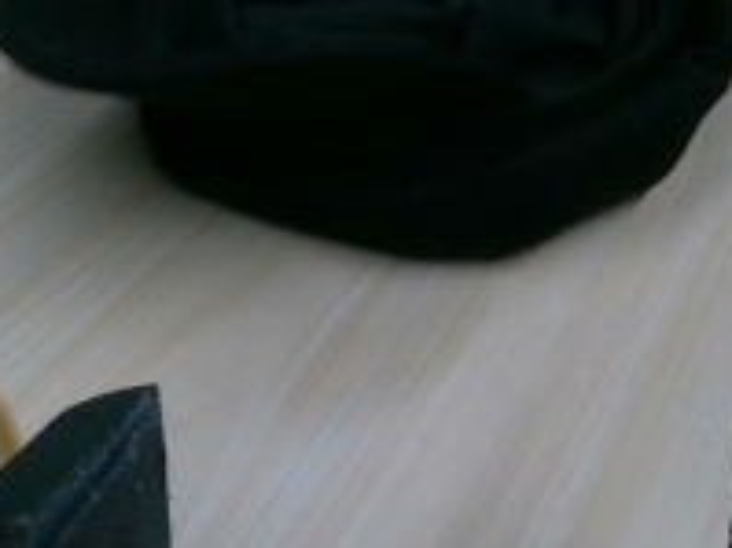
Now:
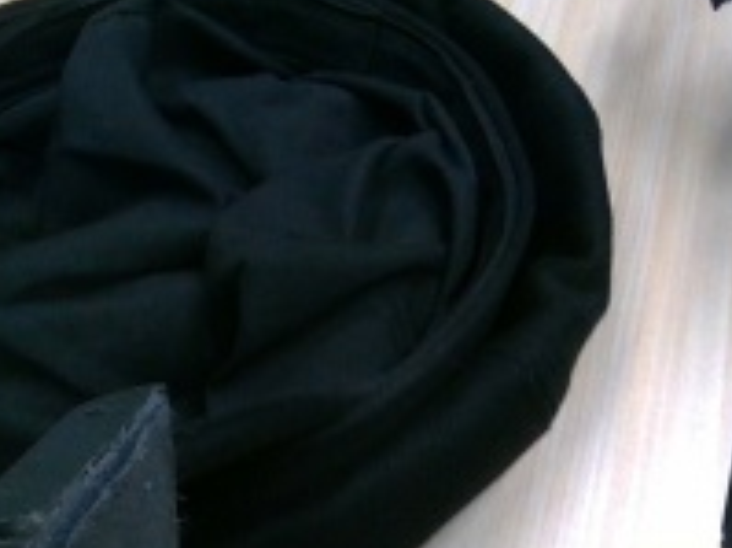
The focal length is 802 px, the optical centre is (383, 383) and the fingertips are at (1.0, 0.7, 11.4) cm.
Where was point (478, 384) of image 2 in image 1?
[625, 109]
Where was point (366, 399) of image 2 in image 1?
[541, 93]
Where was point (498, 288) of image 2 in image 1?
[649, 55]
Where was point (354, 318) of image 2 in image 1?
[537, 72]
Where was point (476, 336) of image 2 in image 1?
[627, 81]
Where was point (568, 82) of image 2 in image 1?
out of view
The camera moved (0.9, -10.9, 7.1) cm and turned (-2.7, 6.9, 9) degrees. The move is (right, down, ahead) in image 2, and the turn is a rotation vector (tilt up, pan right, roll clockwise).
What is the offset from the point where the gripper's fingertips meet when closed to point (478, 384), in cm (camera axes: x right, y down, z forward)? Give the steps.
Same point in image 1: (625, 109)
Lens distortion: small
Without the rotation = (625, 109) rotated by (2.7, -6.9, -9) degrees = (479, 47)
Disparity in y = 47 - 384 = -337 px
Pixels from centre = 47 - 383 = -336 px
Depth = (focal length * move down - pixels from centre * move ahead) / disparity = (802 * (-10.9) - (-336) * 7.1) / (-337) = (-8741.8 - (-2385.6)) / (-337) = -6356.2 / (-337) = 18.9 cm
Right of the camera = (x - centre x) * depth / focal length = (478 - 383) * 18.9 / 802 = 2.2 cm
Down from the camera = (y - centre y) * depth / focal length = (384 - 383) * 18.9 / 802 = 0.0 cm
From the fingertips = (right, down, depth) - fingertips = (2.2, 0.0, 18.9) - (1.0, 0.7, 11.4) = (1.2, -0.7, 7.5) cm
Between the fingers? no
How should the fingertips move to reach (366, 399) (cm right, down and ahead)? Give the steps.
Same point in image 1: (541, 93)
Lens distortion: small
Without the rotation = (541, 93) rotated by (2.7, -6.9, -9) degrees = (395, 40)
Disparity in y = 40 - 399 = -359 px
Pixels from centre = 40 - 383 = -343 px
Depth = (focal length * move down - pixels from centre * move ahead) / disparity = (802 * (-10.9) - (-343) * 7.1) / (-359) = (-8741.8 - (-2435.3)) / (-359) = -6306.5 / (-359) = 17.6 cm
Right of the camera = (x - centre x) * depth / focal length = (366 - 383) * 17.6 / 802 = -0.4 cm
Down from the camera = (y - centre y) * depth / focal length = (399 - 383) * 17.6 / 802 = 0.4 cm
From the fingertips = (right, down, depth) - fingertips = (-0.4, 0.4, 17.6) - (1.0, 0.7, 11.4) = (-1.4, -0.3, 6.2) cm
Between the fingers? no
